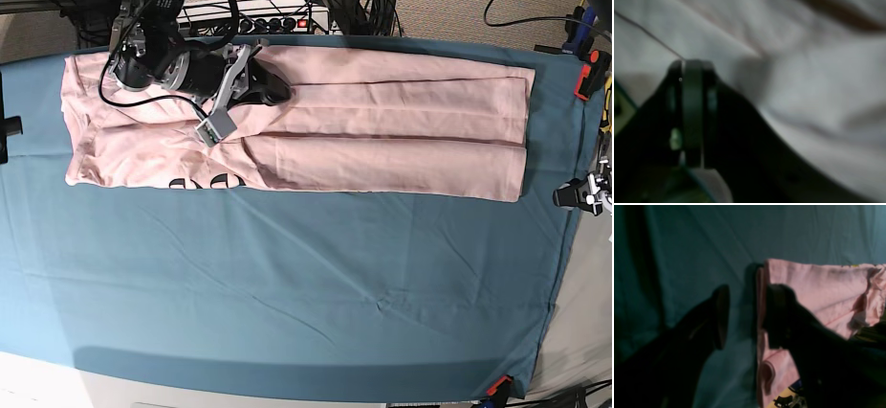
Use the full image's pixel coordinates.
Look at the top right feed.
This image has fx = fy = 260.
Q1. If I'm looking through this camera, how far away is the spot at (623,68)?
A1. 18.5 centimetres

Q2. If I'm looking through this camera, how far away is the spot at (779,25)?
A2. 14.2 centimetres

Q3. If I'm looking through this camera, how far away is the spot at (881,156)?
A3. 13.3 centimetres

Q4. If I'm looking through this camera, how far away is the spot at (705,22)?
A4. 15.8 centimetres

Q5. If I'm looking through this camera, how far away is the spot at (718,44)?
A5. 15.4 centimetres

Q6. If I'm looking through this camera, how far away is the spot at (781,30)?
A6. 14.2 centimetres

